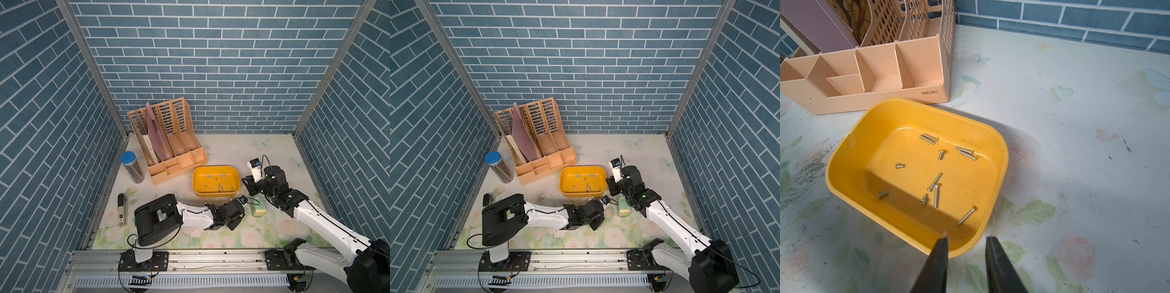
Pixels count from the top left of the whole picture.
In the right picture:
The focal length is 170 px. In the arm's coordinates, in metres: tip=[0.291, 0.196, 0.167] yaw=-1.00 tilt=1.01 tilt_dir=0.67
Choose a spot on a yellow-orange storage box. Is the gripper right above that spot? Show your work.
Yellow-orange storage box: pixel (1002, 157)
Going straight down, the gripper lands at: (976, 249)
Offset right in the image ≈ 0.038 m
Offset up in the image ≈ 0.102 m
Image right, in the arm's axes = (cos(yaw), sin(yaw)) = (cos(-1.00), sin(-1.00)) = (0.540, -0.841)
Image up, in the arm's axes = (-sin(yaw), cos(yaw)) = (0.841, 0.540)
Move = offset right × image right + offset up × image up = 0.038 × (0.540, -0.841) + 0.102 × (0.841, 0.540) = (0.106, 0.023) m
Target = tip + move = (0.291, 0.196) + (0.106, 0.023) = (0.397, 0.219) m
Distance to move = √(0.106² + 0.023²) = 0.108 m
Lined up (within 0.02 m)? 0.108 ≥ 0.02, so no
